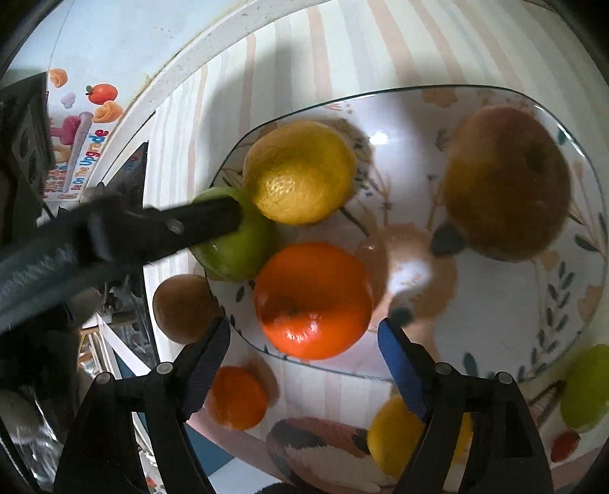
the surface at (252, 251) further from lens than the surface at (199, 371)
yes
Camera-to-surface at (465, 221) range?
It's roughly 73 mm from the lens.
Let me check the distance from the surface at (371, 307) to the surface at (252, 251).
~72 mm
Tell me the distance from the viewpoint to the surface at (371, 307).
About 108 mm.
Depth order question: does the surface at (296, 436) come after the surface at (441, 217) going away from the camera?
yes
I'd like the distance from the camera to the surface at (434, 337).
111 mm.
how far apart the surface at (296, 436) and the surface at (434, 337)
About 168 mm apart.
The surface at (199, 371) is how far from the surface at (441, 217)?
Straight line: 137 mm.
